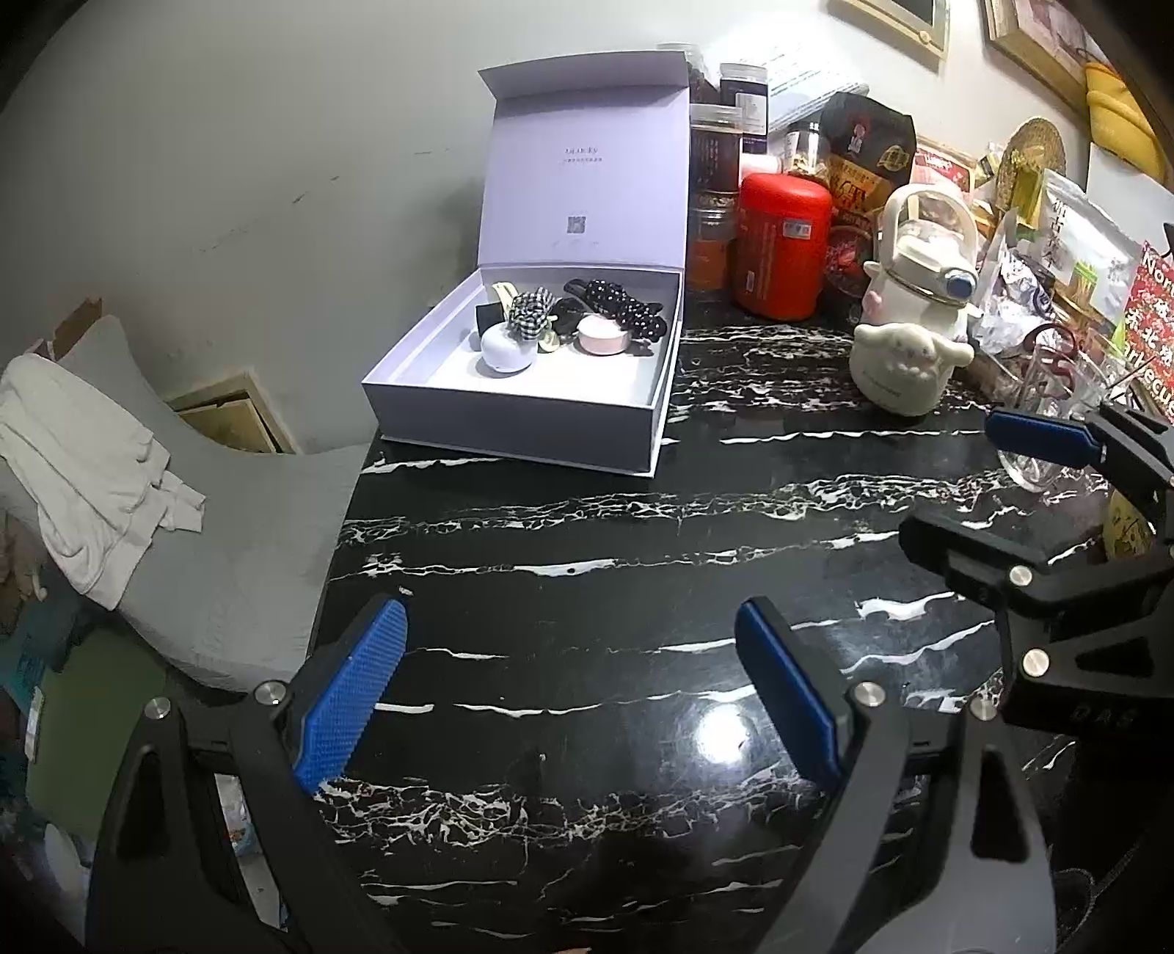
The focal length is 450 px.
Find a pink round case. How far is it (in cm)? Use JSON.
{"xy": [602, 335], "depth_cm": 39.7}
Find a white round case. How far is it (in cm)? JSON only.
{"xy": [507, 349], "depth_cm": 38.2}
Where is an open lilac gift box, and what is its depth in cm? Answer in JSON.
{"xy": [514, 434], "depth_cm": 31.3}
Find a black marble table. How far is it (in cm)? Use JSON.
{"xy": [624, 588], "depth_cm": 25.1}
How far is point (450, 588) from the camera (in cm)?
25.9
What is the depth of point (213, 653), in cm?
49.4
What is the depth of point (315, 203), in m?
0.517
